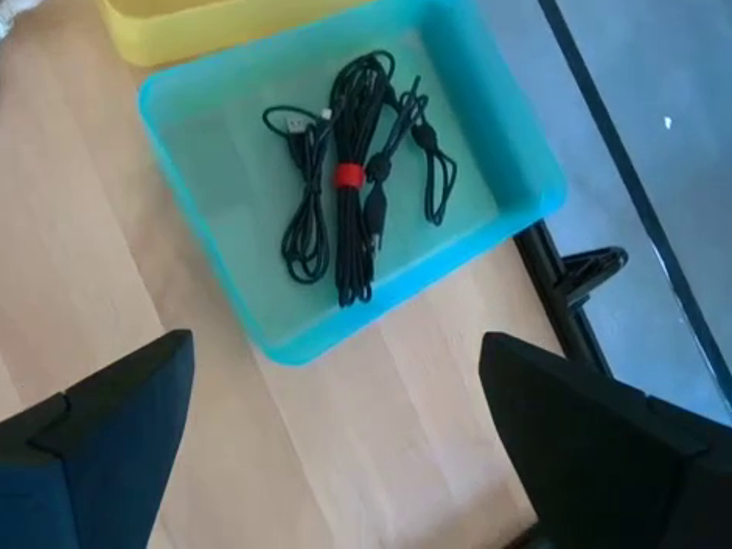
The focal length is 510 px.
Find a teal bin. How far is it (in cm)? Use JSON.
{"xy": [205, 98], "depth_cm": 33.6}
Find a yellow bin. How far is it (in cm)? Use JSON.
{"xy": [170, 25], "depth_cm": 30.1}
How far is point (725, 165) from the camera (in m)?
1.747
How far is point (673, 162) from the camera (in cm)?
167.7
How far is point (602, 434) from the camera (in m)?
0.071
